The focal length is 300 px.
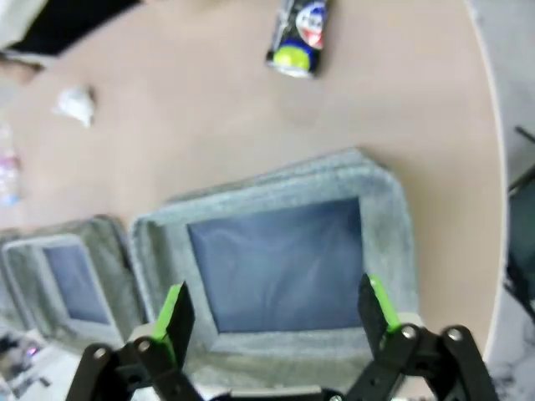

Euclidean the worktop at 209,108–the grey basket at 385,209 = 21.8 cm
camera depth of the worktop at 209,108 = 33.1 cm
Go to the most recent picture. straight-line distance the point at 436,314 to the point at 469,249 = 8.6 cm
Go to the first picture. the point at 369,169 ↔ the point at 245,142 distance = 15.2 cm
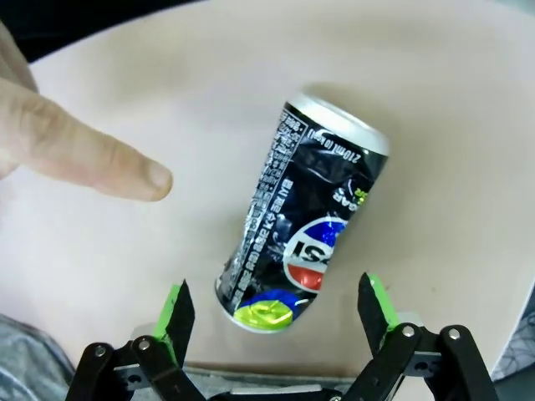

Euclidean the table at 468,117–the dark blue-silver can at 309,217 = 10.8 cm
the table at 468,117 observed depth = 13.8 cm
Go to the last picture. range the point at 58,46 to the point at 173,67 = 10.1 cm
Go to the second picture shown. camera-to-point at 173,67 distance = 15.4 cm
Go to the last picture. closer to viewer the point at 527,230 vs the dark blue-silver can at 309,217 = The dark blue-silver can at 309,217
